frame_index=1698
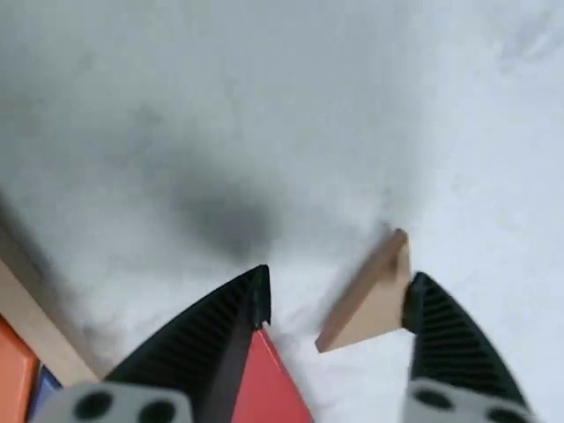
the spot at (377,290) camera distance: 137 millimetres.
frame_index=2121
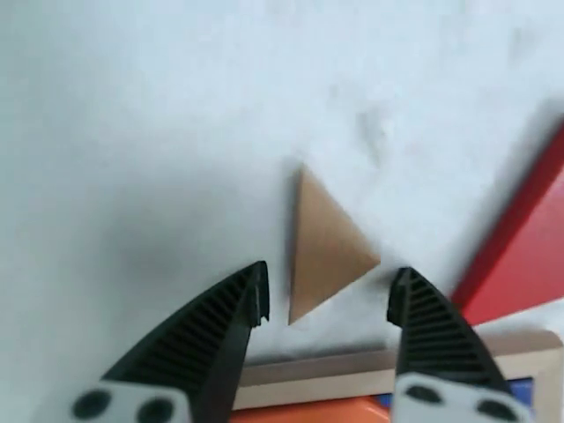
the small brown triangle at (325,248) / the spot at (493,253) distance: 49 millimetres.
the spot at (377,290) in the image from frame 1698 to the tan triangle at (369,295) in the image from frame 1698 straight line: 3 millimetres.
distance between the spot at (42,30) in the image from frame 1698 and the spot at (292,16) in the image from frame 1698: 61 millimetres.
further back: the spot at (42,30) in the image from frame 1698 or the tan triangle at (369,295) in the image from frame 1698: The tan triangle at (369,295) in the image from frame 1698.
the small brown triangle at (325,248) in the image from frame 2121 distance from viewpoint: 119 millimetres.
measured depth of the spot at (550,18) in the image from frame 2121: 97 millimetres.
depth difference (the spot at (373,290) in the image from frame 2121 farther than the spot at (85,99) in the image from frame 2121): 21 millimetres.
